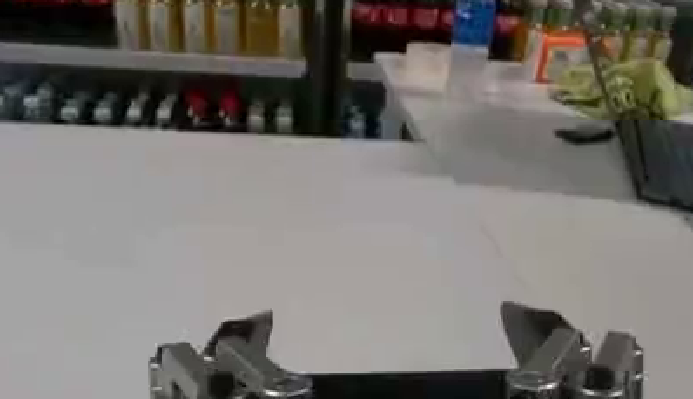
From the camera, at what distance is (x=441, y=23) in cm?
141.5

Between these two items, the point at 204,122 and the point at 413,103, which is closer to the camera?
the point at 413,103

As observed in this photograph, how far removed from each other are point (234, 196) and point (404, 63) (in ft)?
2.400

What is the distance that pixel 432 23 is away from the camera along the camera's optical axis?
141.3 cm

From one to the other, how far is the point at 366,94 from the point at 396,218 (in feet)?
3.521

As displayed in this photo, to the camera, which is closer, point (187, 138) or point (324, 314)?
point (324, 314)

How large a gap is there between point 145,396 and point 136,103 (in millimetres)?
1301

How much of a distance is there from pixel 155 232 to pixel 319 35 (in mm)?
900

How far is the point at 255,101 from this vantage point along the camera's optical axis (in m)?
1.557

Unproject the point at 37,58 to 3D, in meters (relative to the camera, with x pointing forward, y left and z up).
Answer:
(1.304, 0.681, 0.311)

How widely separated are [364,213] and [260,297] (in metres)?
0.163

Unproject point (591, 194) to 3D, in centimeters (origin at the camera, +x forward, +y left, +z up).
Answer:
(62.9, -27.4, 0.6)

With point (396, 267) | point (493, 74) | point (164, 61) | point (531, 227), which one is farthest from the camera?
point (164, 61)

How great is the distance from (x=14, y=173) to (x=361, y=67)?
2.915ft

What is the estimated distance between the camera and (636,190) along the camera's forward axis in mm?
645

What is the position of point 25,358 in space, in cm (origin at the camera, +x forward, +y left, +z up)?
(33.9, 18.4, -9.1)

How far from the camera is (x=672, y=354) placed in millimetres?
379

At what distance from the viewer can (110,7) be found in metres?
1.334

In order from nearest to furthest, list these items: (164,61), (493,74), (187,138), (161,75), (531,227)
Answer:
(531,227) → (187,138) → (493,74) → (164,61) → (161,75)

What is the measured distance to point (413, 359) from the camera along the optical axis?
0.358 meters

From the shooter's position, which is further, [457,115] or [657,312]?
[457,115]

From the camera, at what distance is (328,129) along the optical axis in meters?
1.376

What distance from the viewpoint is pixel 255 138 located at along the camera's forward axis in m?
0.701
